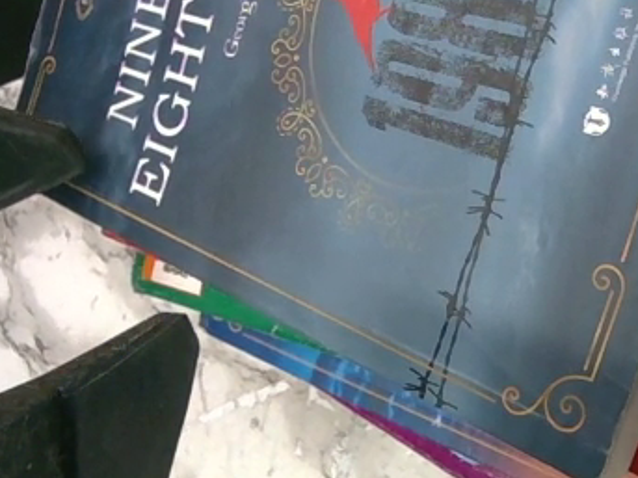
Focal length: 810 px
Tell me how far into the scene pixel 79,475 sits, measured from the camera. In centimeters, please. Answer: 11.1 cm
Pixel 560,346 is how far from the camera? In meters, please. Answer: 0.141 m
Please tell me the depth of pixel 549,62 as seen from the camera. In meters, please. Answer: 0.145 m
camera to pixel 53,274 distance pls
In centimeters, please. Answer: 53.8 cm
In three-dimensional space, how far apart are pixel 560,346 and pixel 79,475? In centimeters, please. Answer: 8.1 cm
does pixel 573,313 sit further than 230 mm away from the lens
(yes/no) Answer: no
